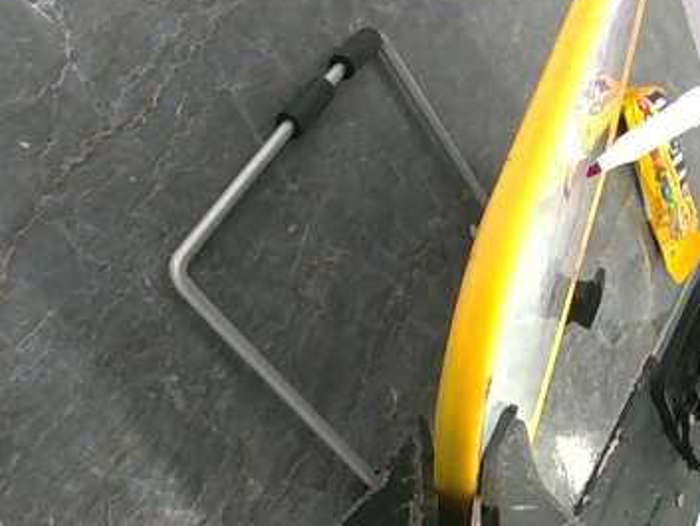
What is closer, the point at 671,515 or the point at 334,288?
the point at 334,288

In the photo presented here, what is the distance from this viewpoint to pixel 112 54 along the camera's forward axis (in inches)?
9.26

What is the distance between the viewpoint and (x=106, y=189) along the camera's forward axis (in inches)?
8.83

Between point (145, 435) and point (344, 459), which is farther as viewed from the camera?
point (344, 459)

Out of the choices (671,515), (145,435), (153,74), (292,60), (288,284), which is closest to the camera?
(145,435)

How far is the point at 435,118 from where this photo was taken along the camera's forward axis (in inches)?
13.60

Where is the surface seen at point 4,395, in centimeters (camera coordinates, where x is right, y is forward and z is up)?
(-7.9, 19.2, -3.1)

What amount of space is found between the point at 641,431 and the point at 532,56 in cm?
22.8

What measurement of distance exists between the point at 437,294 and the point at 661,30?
16.68 inches

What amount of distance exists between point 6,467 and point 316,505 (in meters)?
0.098

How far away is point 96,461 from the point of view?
20.4 centimetres

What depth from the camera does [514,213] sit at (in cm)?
9.6

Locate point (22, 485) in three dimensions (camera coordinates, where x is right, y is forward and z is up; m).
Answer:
(-0.076, 0.190, -0.052)

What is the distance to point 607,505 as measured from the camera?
15.63 inches

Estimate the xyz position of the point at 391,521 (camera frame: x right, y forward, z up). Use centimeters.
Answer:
(0.5, 9.2, -3.1)

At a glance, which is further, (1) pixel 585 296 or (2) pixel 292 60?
(1) pixel 585 296

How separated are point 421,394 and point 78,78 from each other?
0.161 metres

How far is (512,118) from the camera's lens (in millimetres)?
403

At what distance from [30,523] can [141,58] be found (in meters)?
0.132

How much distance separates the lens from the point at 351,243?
0.292m

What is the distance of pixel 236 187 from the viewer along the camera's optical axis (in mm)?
253

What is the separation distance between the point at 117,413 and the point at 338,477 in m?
0.082

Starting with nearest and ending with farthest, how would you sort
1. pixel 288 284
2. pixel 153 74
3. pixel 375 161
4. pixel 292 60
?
pixel 153 74 → pixel 288 284 → pixel 292 60 → pixel 375 161
